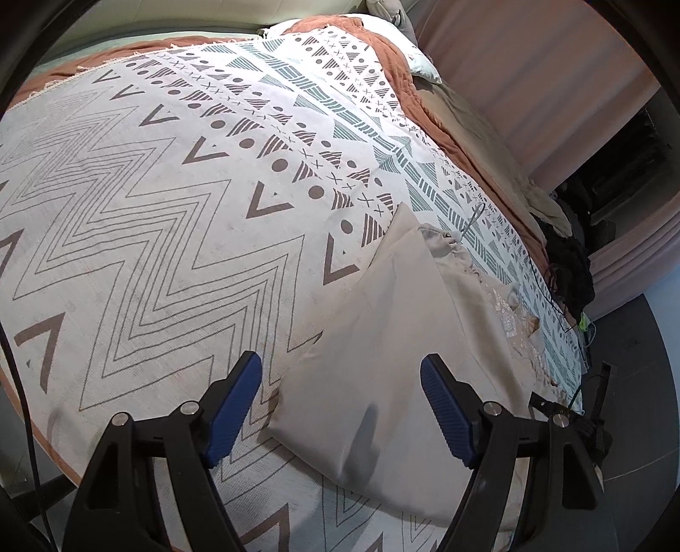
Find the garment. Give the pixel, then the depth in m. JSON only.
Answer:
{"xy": [383, 340], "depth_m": 0.174}

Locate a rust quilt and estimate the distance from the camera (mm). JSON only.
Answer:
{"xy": [413, 103], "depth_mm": 640}

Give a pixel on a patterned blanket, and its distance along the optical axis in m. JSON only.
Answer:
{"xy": [179, 221], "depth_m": 0.150}

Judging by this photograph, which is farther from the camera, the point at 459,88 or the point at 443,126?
the point at 459,88

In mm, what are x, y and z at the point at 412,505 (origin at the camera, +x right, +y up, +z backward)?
(52, -151, -129)

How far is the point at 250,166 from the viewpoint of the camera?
207 millimetres

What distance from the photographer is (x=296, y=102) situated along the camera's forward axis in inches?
12.74

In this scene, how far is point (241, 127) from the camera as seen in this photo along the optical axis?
222 millimetres

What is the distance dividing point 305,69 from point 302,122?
0.812ft

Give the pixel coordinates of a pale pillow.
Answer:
(421, 64)

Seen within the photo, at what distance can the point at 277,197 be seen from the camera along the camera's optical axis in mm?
206

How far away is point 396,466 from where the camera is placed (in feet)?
0.445

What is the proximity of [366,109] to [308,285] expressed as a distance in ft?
1.652

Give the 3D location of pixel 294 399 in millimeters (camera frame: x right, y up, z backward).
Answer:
(-22, -58, -126)

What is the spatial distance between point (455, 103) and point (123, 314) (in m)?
1.278

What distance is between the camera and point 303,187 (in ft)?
0.732

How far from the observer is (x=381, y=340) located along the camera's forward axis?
0.173 metres

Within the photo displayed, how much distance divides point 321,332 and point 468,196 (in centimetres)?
57.6

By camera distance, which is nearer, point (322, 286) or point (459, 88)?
point (322, 286)

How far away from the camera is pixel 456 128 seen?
0.780 m

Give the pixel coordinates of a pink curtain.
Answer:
[531,77]
